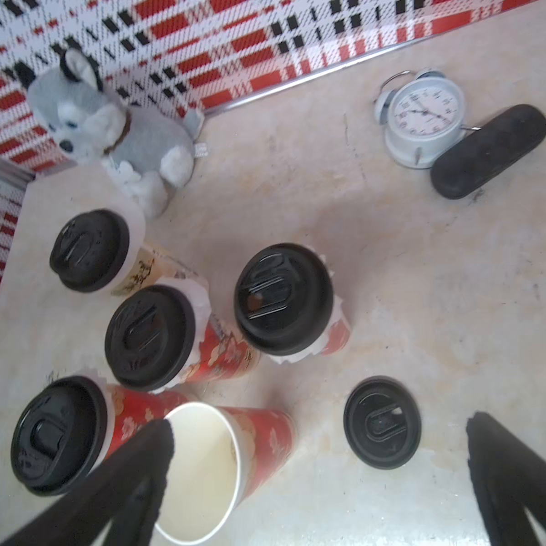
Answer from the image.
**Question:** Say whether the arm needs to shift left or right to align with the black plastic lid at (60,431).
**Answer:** left

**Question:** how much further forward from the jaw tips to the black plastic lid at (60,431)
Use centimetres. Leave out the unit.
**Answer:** 11.3

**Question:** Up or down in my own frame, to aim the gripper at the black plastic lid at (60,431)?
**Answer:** down

